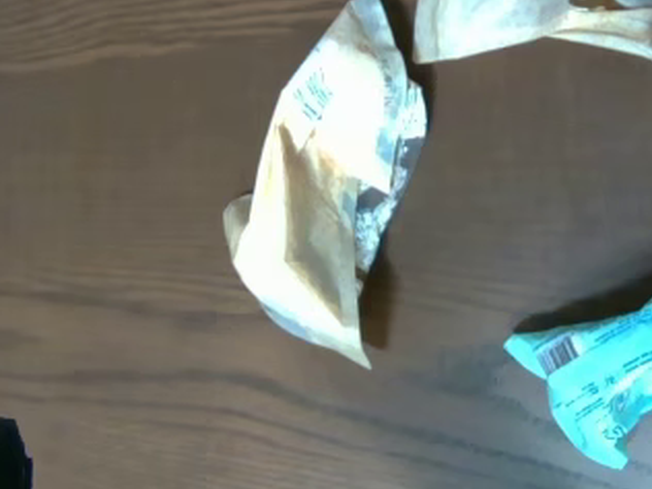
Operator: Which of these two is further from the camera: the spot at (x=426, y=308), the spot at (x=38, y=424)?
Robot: The spot at (x=38, y=424) is further away.
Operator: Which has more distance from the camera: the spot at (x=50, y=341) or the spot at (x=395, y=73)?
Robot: It would be the spot at (x=50, y=341).
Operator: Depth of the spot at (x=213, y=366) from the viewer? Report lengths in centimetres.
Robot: About 47.5 cm from the camera.
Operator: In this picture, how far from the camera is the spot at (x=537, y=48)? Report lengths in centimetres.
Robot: 36.7 cm, roughly.
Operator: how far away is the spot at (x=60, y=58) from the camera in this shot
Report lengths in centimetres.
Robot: 54.9 cm or so.
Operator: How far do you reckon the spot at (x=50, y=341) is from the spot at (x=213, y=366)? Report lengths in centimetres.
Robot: About 16.5 cm, straight-line.
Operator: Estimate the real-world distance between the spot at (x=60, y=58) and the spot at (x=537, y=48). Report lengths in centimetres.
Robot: The distance is about 38.4 cm.
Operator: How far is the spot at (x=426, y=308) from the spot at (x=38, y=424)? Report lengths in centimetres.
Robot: Somewhere around 35.4 cm.
